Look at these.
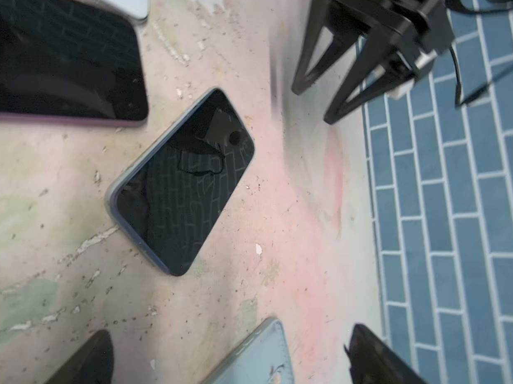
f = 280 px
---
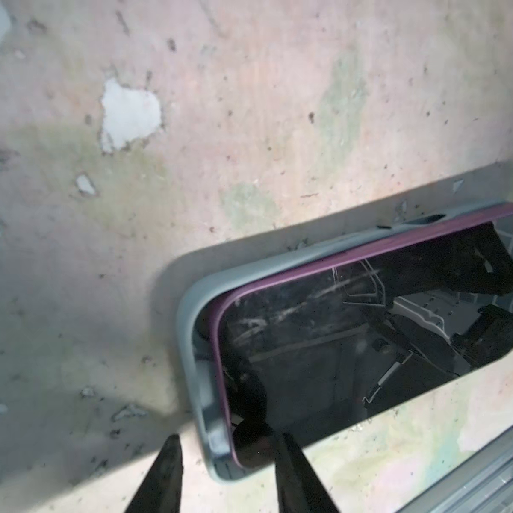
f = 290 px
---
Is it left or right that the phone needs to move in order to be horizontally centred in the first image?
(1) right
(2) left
1
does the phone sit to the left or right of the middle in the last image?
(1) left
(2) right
2
